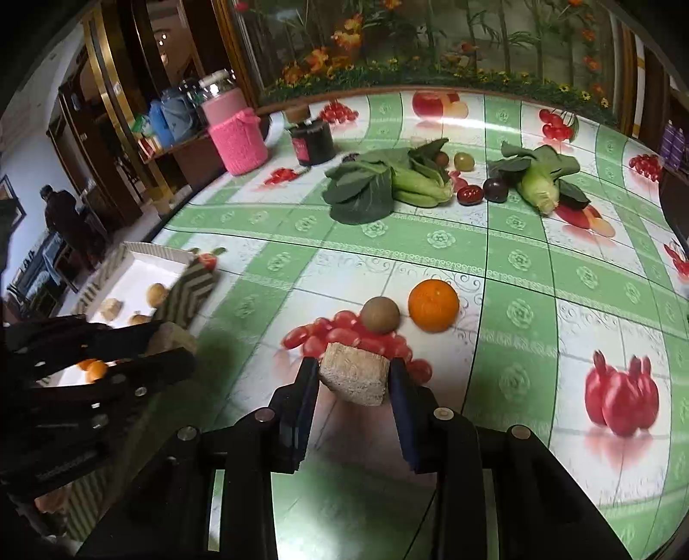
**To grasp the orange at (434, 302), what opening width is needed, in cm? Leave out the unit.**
2.9

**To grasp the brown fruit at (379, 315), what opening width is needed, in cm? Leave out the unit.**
2.3

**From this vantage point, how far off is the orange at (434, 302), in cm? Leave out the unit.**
14.1

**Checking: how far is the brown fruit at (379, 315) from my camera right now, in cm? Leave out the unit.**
15.1

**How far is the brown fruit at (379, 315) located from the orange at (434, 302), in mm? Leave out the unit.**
32

